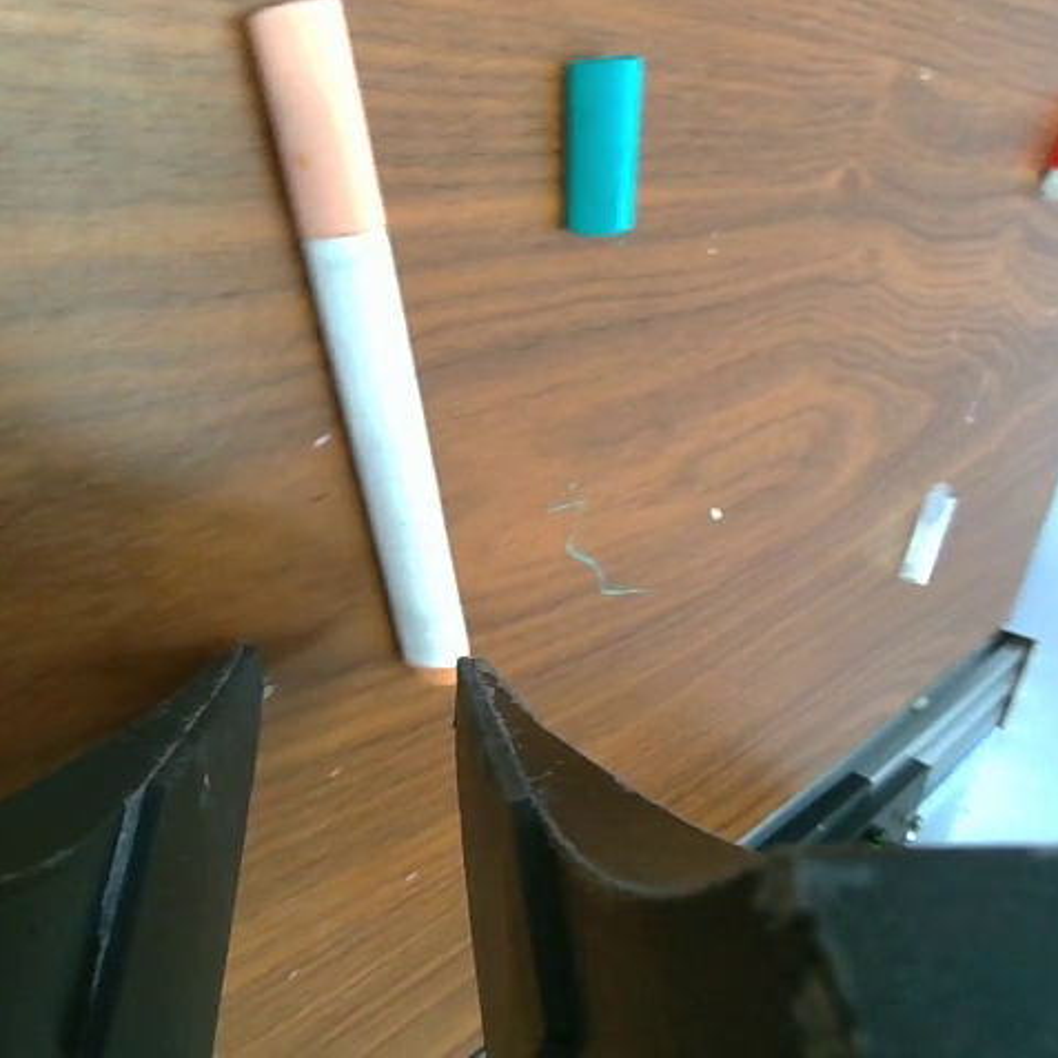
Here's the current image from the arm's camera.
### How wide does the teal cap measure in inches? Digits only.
0.5

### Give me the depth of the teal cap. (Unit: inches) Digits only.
6.0

